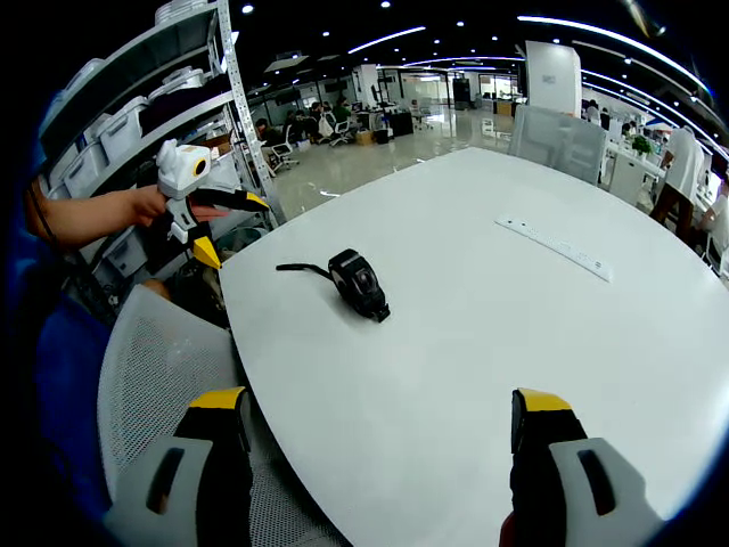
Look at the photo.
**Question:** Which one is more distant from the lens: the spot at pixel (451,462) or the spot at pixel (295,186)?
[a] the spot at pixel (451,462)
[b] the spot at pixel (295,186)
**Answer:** b

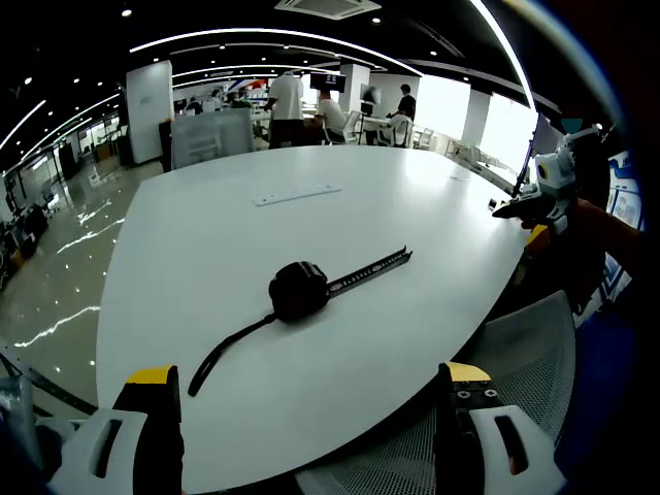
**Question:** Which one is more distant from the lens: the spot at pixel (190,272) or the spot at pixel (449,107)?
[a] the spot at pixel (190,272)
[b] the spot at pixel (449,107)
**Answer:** b

